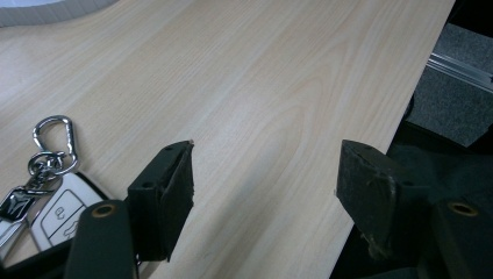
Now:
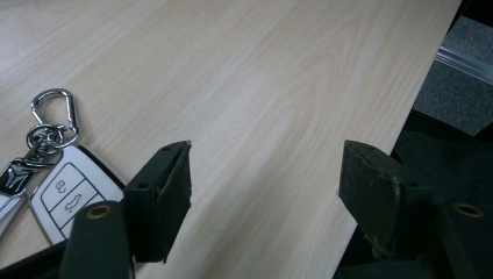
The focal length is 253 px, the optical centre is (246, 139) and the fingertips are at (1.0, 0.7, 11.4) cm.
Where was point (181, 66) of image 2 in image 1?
[176, 91]
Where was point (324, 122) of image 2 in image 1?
[313, 144]
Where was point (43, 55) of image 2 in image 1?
[45, 82]
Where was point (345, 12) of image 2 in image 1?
[334, 35]
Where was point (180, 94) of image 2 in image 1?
[175, 119]
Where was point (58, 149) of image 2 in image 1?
[58, 176]
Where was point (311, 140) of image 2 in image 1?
[299, 162]
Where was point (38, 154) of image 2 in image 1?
[39, 180]
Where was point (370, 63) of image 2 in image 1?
[357, 85]
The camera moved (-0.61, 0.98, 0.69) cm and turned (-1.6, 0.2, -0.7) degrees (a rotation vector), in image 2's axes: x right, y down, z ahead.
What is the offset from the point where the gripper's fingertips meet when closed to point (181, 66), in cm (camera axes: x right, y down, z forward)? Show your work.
In image 1: (176, 91)
Lens distortion: small
Corrected for the turn = (176, 91) rotated by (1.6, -0.2, 0.7) degrees = (175, 83)
Parallax in y = 83 - 66 = 17 px
Pixels from centre = 83 - 139 = -56 px
Depth = (focal length × move down - pixels from centre × move ahead) / parallax = (253 × 0.98 - (-56) × 0.69) / 17 = (247.94 - (-38.64)) / 17 = 286.58 / 17 = 16.9 cm
Right of the camera = (x - centre x) × depth / focal length = (181 - 246) × 16.9 / 253 = -4.3 cm
Down from the camera = (y - centre y) × depth / focal length = (66 - 139) × 16.9 / 253 = -4.9 cm
From the fingertips = (right, down, depth) - fingertips = (-4.3, -4.9, 16.9) - (1.0, 0.7, 11.4) = (-5.3, -5.6, 5.5) cm
If I closed now, would that point be between the fingertips? no
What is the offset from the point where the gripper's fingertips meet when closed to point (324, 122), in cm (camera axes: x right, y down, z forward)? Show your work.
In image 1: (313, 144)
Lens distortion: small
Corrected for the turn = (313, 144) rotated by (1.6, -0.2, 0.7) degrees = (312, 138)
Parallax in y = 138 - 122 = 16 px
Pixels from centre = 138 - 139 = -1 px
Depth = (focal length × move down - pixels from centre × move ahead) / parallax = (253 × 0.98 - (-1) × 0.69) / 16 = (247.94 - (-0.69)) / 16 = 248.63 / 16 = 15.5 cm
Right of the camera = (x - centre x) × depth / focal length = (324 - 246) × 15.5 / 253 = 4.8 cm
Down from the camera = (y - centre y) × depth / focal length = (122 - 139) × 15.5 / 253 = -1.0 cm
From the fingertips = (right, down, depth) - fingertips = (4.8, -1.0, 15.5) - (1.0, 0.7, 11.4) = (3.8, -1.7, 4.1) cm
If I closed now, would that point be between the fingertips? no
